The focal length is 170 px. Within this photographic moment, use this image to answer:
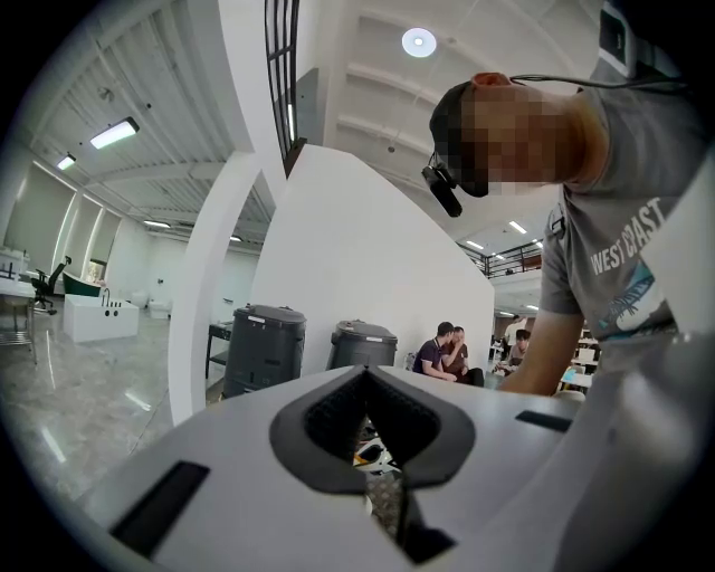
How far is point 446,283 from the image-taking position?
248.4cm

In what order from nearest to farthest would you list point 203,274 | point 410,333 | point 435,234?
1. point 203,274
2. point 410,333
3. point 435,234

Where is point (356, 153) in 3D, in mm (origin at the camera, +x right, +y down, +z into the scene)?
(-110, -4316, 4692)

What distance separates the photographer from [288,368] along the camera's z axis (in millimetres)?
1165

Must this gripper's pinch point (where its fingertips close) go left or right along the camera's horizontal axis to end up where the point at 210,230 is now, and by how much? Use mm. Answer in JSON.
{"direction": "left", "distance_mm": 1100}

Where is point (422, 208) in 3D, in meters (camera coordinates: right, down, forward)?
(2.699, -3.329, 6.667)

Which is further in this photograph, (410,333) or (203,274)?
(410,333)

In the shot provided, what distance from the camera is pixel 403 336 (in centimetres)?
221.3

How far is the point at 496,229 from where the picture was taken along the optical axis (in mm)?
5928

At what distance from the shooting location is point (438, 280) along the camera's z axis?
2.453 m

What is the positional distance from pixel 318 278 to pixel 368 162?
5.157m

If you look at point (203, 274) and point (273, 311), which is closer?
point (203, 274)

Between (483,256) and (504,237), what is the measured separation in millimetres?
2917

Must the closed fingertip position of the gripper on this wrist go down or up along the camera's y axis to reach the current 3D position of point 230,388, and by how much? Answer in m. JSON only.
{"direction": "down", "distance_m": 0.744}

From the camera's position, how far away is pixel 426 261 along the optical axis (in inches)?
95.53

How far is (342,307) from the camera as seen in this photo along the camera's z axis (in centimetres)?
205.9

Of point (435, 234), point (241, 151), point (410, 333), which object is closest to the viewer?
point (241, 151)

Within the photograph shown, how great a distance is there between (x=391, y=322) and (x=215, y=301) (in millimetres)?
4796

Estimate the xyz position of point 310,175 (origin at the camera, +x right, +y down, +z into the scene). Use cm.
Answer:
(-73.4, -160.0, 215.6)

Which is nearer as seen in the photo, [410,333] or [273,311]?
[273,311]

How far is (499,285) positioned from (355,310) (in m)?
5.237

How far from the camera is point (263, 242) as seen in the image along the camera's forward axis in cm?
371.8

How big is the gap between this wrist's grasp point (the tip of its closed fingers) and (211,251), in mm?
1411

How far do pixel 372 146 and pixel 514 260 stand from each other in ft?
20.093

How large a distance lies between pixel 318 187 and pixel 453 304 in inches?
106.12

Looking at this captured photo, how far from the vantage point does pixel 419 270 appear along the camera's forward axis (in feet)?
7.821

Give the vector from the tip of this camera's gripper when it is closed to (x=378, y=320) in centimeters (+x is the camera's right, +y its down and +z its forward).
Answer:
(22.4, 40.0, 204.1)
